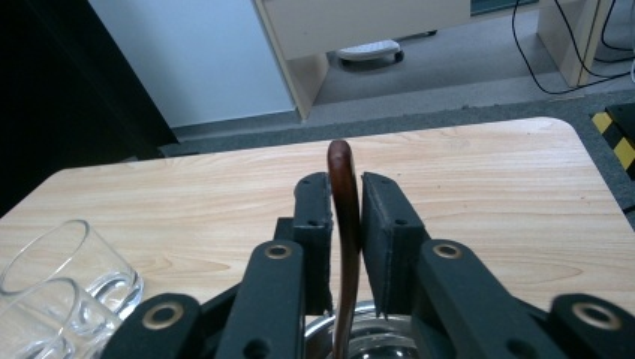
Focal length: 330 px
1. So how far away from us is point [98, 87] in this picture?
135.6 centimeters
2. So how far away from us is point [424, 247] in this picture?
7.2 centimeters
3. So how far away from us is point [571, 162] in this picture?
27.9 centimeters
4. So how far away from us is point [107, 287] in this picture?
31.2 centimeters
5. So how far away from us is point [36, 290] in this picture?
23.8 centimeters
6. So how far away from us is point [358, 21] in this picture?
126.2 centimeters
